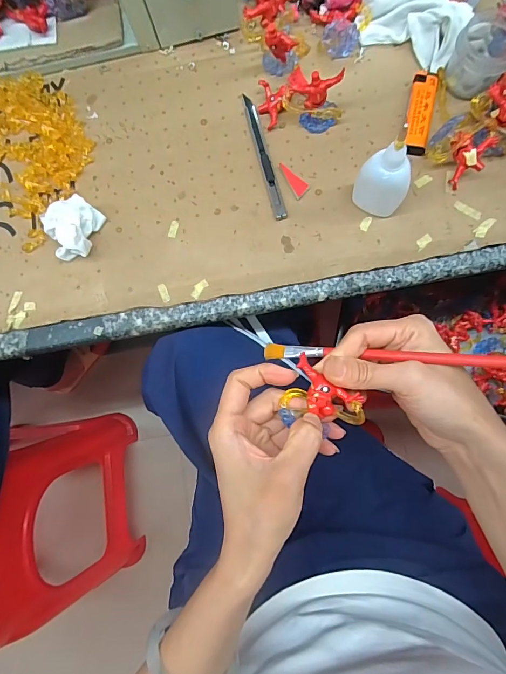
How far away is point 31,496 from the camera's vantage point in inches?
28.00

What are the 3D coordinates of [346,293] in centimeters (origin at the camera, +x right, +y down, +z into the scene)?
(9.2, -4.3, 37.5)

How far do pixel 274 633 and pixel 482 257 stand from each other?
1.291 feet

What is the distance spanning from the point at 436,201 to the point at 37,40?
0.449 meters

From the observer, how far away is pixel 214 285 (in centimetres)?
37.6

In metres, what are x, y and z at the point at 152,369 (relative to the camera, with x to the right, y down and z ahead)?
(-0.107, 0.035, 0.408)

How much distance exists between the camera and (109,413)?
1157 mm

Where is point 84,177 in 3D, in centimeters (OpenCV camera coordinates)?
(-17.6, -16.8, 40.1)

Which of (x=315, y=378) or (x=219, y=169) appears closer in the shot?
(x=315, y=378)

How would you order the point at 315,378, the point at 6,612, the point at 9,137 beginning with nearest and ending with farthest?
the point at 315,378
the point at 9,137
the point at 6,612

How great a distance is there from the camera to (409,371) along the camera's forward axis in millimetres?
243

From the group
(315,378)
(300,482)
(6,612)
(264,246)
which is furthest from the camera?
(6,612)

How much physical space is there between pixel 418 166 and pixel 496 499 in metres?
0.300

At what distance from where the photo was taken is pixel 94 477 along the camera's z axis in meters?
1.062

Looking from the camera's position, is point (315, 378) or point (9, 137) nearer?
point (315, 378)

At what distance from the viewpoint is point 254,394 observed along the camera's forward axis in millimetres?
280

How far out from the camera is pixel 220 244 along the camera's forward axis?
0.381m

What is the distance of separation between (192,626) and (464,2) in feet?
1.933

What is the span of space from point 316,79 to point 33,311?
35.1 centimetres

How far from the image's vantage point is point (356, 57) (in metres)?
0.400

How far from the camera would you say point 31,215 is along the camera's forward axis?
0.401 metres

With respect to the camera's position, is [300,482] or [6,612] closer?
[300,482]

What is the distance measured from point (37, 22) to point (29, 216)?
7.92 inches
